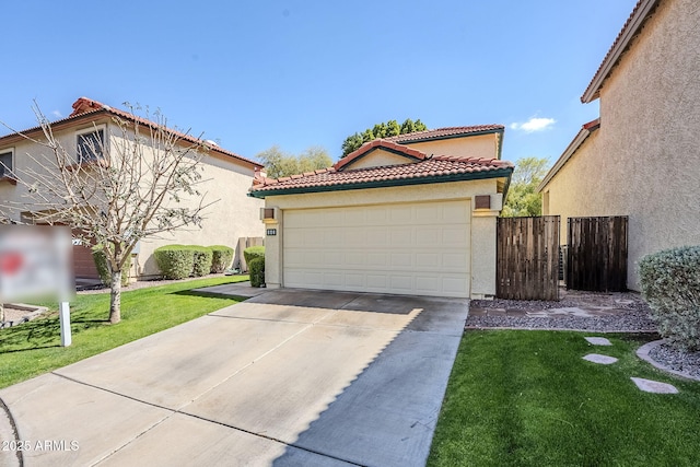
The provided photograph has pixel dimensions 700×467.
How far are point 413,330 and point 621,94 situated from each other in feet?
34.1

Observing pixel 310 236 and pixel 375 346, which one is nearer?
pixel 375 346

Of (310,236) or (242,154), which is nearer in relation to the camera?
(310,236)

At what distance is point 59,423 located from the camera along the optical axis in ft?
12.4

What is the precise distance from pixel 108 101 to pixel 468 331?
15.9 meters

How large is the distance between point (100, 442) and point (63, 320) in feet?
14.4

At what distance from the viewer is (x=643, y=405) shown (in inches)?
129

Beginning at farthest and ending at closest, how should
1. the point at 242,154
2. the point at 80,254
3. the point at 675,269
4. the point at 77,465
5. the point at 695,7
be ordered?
the point at 242,154, the point at 80,254, the point at 695,7, the point at 675,269, the point at 77,465

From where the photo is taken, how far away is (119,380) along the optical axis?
4.84 metres

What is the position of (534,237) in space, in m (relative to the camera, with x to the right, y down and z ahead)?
(4.49, 0.11, 8.12)

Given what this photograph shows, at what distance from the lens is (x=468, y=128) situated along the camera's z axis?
51.5ft

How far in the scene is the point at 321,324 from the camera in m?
6.82

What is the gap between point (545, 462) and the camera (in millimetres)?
2623

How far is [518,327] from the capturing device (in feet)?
19.9

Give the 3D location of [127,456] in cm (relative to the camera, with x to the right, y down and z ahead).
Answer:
(-209, 209, 313)

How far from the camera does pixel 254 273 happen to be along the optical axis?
11102 mm

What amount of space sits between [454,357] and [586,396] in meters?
1.70

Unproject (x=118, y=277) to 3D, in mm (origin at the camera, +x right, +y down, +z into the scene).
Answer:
(-5512, 1043, 7941)

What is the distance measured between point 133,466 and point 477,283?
746 cm

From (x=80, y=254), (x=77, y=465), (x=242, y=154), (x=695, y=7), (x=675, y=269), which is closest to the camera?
(x=77, y=465)

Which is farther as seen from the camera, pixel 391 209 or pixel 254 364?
pixel 391 209

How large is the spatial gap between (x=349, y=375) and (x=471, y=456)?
6.72 ft

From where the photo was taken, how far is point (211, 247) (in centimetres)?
1678
